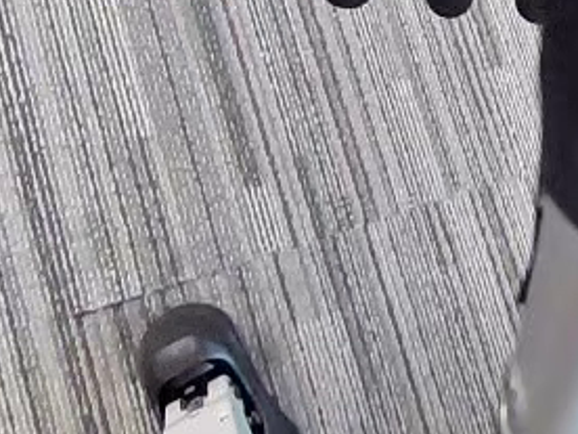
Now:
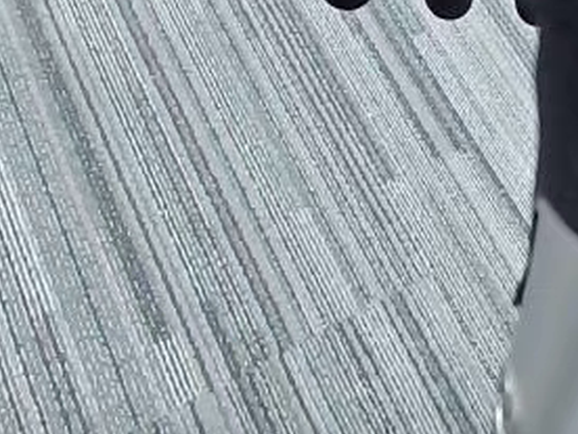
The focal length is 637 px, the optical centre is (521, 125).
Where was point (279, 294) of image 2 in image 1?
[371, 164]
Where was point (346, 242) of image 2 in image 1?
[443, 124]
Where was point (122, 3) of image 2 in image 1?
out of view
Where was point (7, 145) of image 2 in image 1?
out of view
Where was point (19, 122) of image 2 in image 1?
out of view
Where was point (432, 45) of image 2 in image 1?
out of view
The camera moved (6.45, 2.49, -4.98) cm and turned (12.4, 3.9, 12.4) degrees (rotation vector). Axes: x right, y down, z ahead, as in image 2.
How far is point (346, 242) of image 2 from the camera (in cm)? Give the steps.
Same point in image 1: (443, 124)
Lens distortion: small
Without the rotation = (443, 124) rotated by (-12.4, -3.9, -12.4) degrees = (413, 286)
Shift in x = 413 - 346 = 67 px
Pixels from centre = 413 - 521 = -108 px
Depth = (focal length × move right - pixels from centre × move ahead) / shift = (637 × 6.45 - (-108) × (-4.98)) / 67 = (4108.65 - 537.84) / 67 = 3570.81 / 67 = 53.3 cm
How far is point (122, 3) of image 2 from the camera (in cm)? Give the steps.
Same point in image 1: out of view, so can't triangulate
Depth ≈ 58.0 cm
